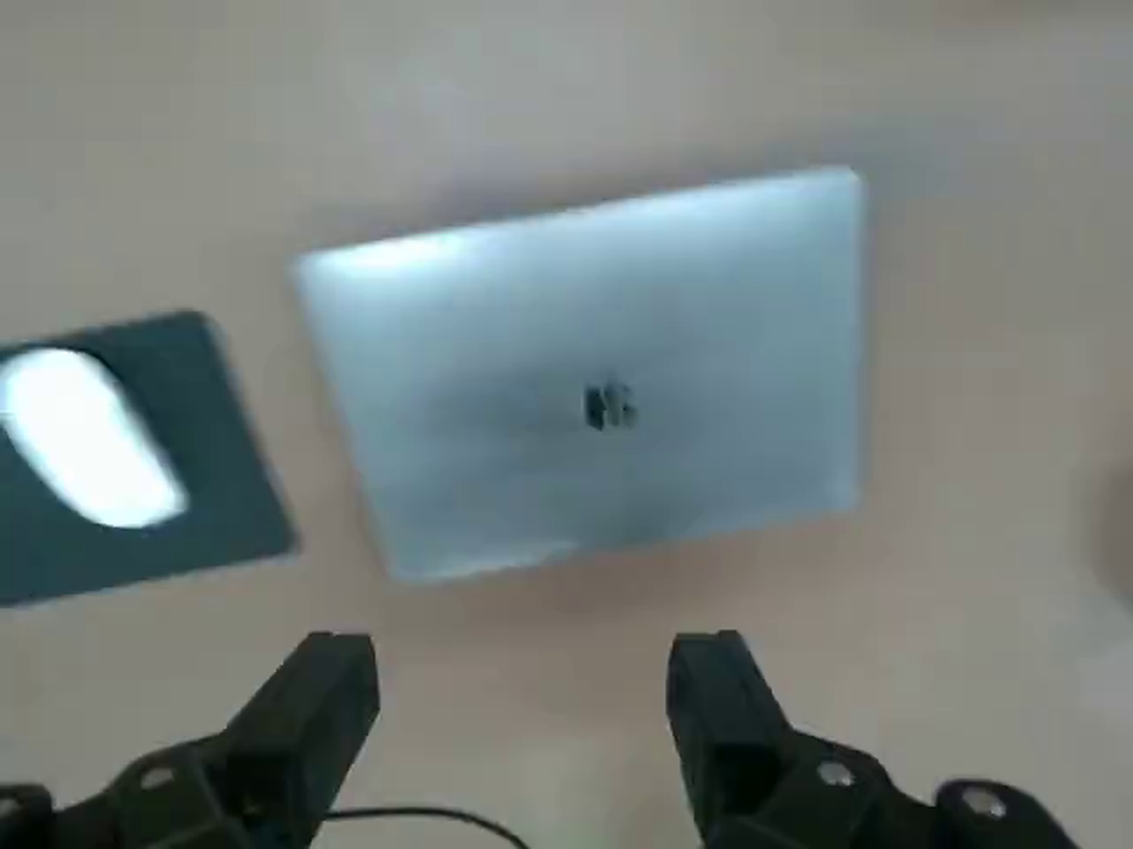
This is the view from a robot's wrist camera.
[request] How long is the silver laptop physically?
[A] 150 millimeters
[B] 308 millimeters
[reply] B
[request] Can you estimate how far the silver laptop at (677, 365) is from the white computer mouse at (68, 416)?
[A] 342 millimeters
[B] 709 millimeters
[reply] A
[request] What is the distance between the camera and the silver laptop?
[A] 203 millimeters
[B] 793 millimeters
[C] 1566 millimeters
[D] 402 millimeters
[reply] D
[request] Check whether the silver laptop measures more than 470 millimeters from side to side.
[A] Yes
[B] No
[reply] B
